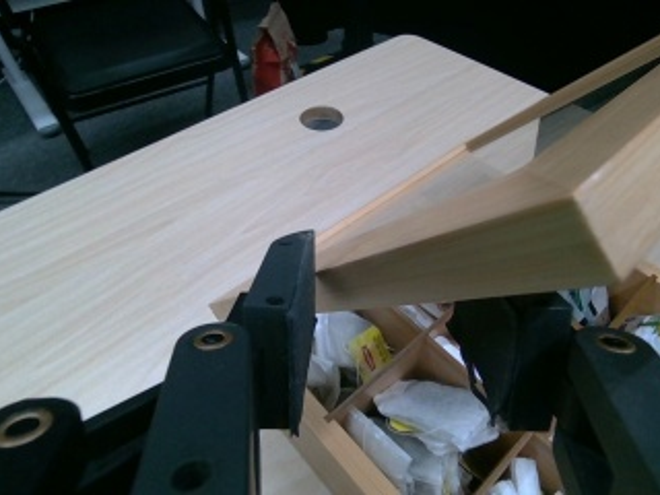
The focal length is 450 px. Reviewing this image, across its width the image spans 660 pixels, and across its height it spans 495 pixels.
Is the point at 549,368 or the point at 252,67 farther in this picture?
the point at 252,67

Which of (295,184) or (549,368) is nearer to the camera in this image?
(549,368)

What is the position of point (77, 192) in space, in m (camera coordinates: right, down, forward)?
(-0.238, -0.052, 0.432)

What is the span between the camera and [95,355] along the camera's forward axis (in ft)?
1.052

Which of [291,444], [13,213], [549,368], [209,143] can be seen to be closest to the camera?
[549,368]

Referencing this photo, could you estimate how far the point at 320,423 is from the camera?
0.214m

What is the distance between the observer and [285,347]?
2.96 inches

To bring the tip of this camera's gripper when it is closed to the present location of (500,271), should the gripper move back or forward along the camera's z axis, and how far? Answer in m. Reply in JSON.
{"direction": "back", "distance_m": 0.047}

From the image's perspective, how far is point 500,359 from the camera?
7.9 centimetres

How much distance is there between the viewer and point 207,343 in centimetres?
7.1

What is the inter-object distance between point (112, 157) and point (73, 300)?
127.8 cm

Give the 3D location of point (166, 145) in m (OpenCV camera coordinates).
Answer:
(-0.172, -0.108, 0.480)

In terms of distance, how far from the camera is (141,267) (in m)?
0.372

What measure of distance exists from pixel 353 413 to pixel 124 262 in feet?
0.809

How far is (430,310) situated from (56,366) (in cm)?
25.7

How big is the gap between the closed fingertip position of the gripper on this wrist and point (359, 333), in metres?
0.152

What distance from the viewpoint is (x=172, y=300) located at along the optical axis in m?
0.351

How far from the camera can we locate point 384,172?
449 mm

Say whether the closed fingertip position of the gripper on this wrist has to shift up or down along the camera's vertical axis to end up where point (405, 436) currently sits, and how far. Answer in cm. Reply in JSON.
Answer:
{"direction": "down", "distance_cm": 8.6}

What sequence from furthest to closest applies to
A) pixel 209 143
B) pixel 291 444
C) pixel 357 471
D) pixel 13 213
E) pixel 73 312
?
pixel 209 143 → pixel 13 213 → pixel 73 312 → pixel 291 444 → pixel 357 471

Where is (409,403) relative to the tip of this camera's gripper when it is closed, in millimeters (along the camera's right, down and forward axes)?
(26, 73, 115)

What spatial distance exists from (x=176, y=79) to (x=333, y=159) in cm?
76.4

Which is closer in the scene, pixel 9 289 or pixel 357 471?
pixel 357 471

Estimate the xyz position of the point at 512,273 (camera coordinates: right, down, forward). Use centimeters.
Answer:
(2.7, 0.4, 6.5)

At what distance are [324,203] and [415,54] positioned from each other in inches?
12.56

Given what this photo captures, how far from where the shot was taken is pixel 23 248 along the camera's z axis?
0.387 metres

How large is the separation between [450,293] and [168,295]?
1.027ft
